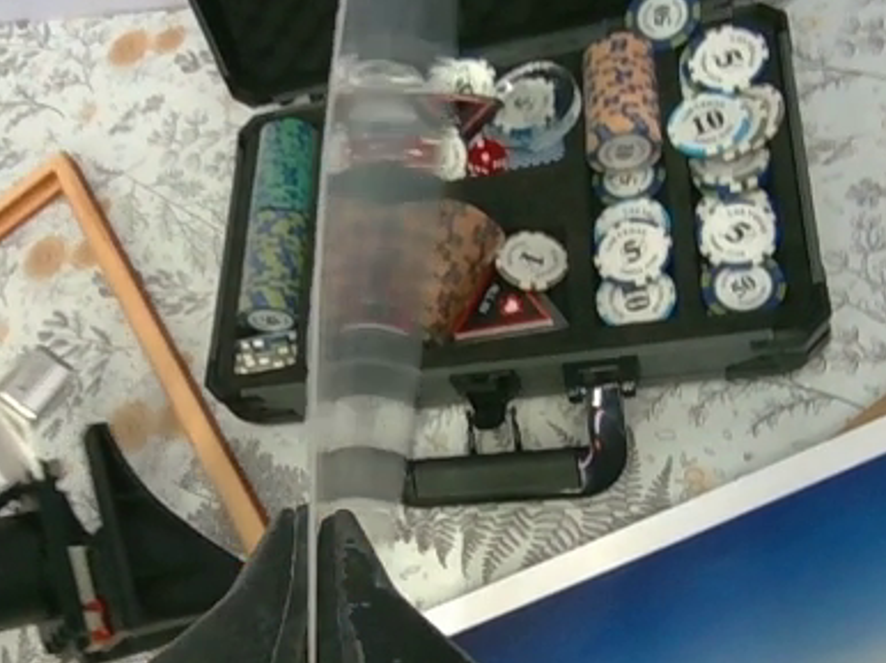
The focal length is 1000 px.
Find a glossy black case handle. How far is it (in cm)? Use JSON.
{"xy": [572, 471], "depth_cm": 50.8}
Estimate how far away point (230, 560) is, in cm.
49.1
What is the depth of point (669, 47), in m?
0.549
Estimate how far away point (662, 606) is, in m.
0.481
